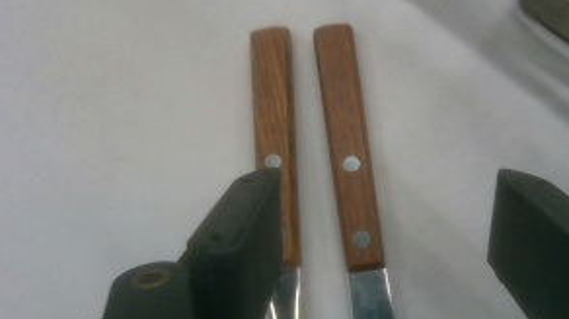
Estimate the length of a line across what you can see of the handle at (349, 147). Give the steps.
Real size: about 1.3 cm
Opposite edges: (331, 150), (367, 145)
Apparent size = sqrt((367 - 331)^2 + (150 - 145)^2) = 36 px
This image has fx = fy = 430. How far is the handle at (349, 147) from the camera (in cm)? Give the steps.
Depth = focal length * real size / apparent size = 430 * 1.3 / 36 = 15.5 cm
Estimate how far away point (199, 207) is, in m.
0.162
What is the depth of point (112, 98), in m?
0.180
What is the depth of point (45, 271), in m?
0.158
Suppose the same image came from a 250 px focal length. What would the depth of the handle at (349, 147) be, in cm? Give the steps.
Depth = focal length * real size / apparent size = 250 * 1.3 / 36 = 9.0 cm
